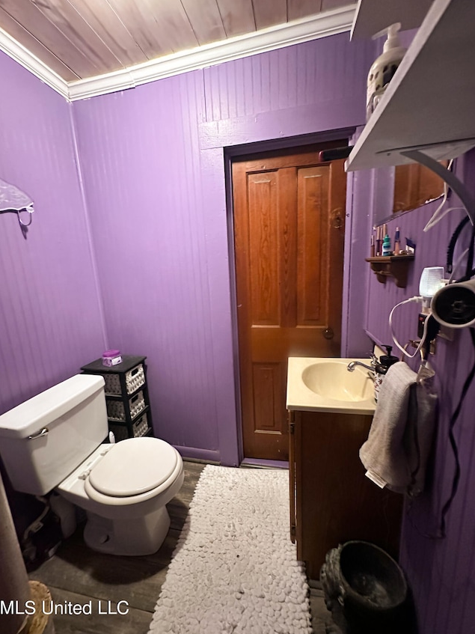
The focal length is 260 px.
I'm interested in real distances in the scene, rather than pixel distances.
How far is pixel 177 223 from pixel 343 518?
5.58 ft

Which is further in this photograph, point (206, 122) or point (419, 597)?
point (206, 122)

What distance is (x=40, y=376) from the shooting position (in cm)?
139

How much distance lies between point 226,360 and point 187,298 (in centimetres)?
47

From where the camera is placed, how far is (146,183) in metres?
1.59

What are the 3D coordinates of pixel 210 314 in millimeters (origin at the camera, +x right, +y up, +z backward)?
(-170, 17, -1637)

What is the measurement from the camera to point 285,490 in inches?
62.5

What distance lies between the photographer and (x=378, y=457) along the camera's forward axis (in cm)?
79

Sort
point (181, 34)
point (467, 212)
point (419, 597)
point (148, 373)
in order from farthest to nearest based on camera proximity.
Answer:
point (148, 373), point (181, 34), point (419, 597), point (467, 212)

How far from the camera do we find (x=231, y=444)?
5.78ft

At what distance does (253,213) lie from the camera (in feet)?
5.14

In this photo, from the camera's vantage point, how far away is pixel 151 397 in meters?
1.87

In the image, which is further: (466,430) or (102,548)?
(102,548)

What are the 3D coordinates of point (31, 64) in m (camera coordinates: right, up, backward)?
(-1.06, 1.30, -1.35)

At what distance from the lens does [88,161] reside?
1.64 meters

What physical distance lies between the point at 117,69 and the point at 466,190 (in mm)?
1864

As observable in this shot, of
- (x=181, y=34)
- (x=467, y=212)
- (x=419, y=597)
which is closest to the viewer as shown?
(x=467, y=212)

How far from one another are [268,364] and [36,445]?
1.26 m

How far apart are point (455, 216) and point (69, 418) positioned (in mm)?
1681

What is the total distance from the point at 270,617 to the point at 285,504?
0.51m

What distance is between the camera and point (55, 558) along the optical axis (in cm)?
128

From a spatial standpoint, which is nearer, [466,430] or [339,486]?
[466,430]

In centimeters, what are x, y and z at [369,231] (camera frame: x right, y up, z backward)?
(69, 44, -137)
